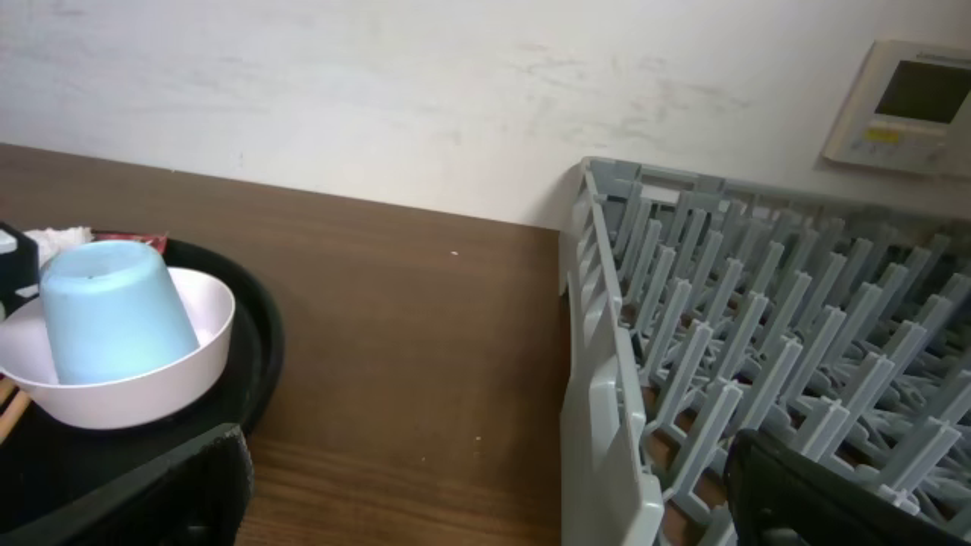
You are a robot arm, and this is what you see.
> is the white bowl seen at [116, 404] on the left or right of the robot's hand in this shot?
left
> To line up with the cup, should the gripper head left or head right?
left
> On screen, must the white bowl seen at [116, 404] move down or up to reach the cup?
up
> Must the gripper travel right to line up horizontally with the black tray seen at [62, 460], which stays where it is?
no
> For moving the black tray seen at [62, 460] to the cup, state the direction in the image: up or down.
up
